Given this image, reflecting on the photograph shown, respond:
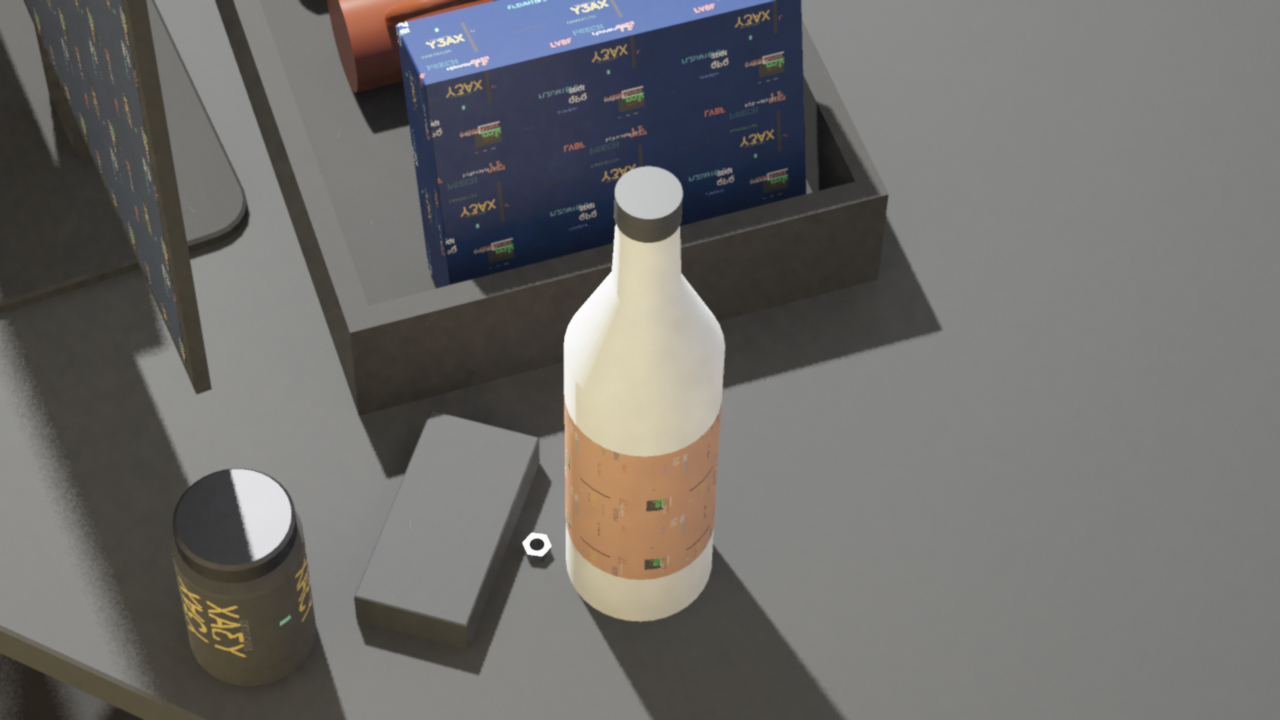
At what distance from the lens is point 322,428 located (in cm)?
164.5

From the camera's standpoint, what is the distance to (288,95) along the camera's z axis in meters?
1.685

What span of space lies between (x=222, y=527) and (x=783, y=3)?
401 mm

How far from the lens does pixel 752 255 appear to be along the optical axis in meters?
1.653

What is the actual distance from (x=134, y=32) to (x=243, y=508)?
28.8cm

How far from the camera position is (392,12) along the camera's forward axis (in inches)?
67.60

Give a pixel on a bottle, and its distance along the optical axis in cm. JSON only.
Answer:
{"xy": [642, 418], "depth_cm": 143.0}

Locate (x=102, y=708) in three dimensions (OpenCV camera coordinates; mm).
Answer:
(-417, 271, 2380)

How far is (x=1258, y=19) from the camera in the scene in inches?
72.06

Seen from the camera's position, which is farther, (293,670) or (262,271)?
(262,271)

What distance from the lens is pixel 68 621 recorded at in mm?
1572

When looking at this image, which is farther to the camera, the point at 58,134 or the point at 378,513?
the point at 58,134

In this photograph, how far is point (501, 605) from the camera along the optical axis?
62.24 inches

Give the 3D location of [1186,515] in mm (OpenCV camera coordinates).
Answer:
(289, 82, 1620)

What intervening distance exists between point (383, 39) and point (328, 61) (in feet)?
0.229

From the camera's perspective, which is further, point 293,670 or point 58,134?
point 58,134

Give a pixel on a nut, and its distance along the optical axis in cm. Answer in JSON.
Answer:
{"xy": [537, 541], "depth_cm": 160.1}

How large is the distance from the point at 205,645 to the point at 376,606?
0.295 feet

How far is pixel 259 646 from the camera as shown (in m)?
1.515
